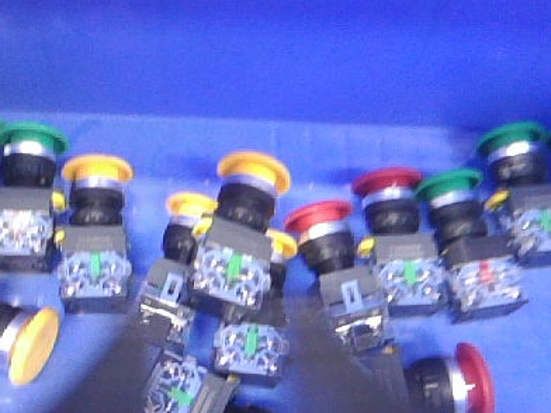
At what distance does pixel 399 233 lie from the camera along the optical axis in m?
0.378

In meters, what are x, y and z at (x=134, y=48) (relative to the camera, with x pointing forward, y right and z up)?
(0.361, -0.075, 0.084)

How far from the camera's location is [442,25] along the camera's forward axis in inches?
14.16

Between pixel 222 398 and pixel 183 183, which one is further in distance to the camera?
pixel 183 183

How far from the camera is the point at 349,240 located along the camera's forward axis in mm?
364

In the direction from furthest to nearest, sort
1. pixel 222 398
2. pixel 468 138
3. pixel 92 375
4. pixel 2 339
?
pixel 468 138
pixel 2 339
pixel 222 398
pixel 92 375

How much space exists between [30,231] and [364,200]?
0.591 feet

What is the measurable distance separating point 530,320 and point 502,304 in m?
0.036

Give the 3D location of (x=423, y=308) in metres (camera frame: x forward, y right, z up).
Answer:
(0.369, 0.076, -0.052)

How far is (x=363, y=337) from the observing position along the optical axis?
1.138ft

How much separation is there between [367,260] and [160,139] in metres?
0.141

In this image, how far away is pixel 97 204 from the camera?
0.358 metres

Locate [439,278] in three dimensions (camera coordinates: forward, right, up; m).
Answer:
(0.368, 0.084, -0.037)

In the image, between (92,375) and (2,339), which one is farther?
(2,339)

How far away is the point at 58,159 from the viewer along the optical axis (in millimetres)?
391

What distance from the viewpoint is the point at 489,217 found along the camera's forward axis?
404mm

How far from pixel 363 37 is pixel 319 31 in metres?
0.024

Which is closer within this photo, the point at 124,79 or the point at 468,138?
the point at 124,79

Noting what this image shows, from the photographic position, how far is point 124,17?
33.9 cm

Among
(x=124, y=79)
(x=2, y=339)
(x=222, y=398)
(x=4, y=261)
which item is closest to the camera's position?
(x=222, y=398)

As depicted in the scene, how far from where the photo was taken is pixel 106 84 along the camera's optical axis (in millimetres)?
386

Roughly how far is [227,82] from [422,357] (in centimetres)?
18.2

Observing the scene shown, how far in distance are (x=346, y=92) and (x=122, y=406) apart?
0.343 m
